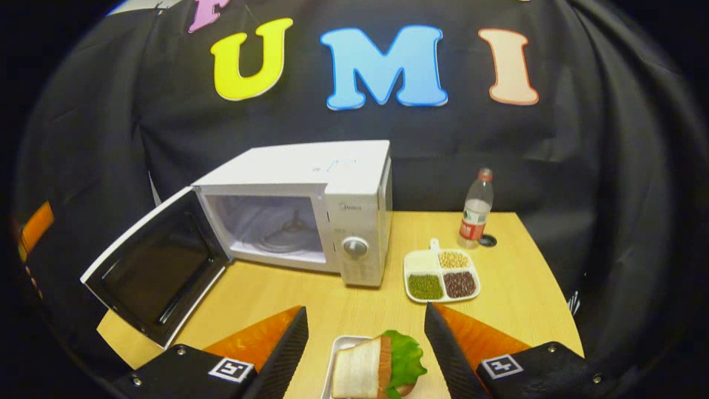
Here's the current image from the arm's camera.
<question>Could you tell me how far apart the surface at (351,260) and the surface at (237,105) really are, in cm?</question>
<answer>approximately 65.3 cm</answer>
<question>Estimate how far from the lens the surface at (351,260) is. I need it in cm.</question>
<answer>approximately 41.0 cm</answer>
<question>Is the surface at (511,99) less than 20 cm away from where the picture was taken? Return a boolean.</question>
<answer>false</answer>
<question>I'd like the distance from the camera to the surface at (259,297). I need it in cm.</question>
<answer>approximately 44.7 cm</answer>
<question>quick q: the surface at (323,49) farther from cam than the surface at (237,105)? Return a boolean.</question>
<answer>false</answer>
